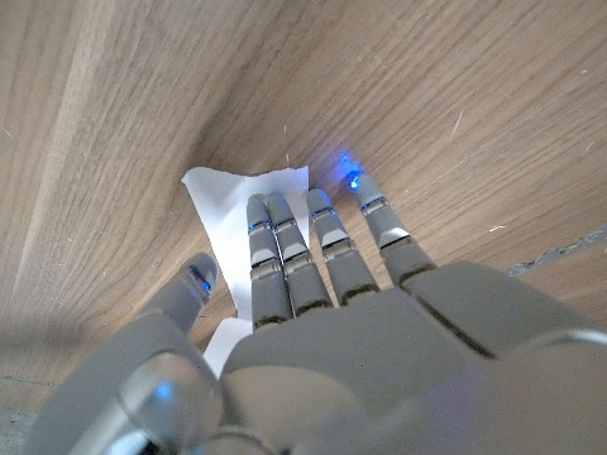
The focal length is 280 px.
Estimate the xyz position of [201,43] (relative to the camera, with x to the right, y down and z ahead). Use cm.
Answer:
(-4.3, -7.0, 11.3)

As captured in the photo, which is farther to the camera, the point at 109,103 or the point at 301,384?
the point at 109,103

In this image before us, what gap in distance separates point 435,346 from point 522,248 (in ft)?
0.66

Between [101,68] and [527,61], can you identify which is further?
[527,61]

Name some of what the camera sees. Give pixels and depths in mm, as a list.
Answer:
- paper (229,207): 164 mm

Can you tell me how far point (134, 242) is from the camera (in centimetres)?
17.4

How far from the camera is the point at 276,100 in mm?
133

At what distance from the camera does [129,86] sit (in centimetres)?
11.8

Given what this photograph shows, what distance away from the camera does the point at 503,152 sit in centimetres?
16.8

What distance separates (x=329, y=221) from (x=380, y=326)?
0.06 m

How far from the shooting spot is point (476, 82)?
14.3 centimetres

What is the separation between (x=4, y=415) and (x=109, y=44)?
0.54 metres

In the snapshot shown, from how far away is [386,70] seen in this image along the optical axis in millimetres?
133

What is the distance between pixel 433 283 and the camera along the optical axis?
7.5 centimetres

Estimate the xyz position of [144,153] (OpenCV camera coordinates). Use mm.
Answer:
(-84, -36, 138)

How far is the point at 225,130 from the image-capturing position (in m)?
0.14

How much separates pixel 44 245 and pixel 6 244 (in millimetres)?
25

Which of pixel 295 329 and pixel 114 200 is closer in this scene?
pixel 295 329
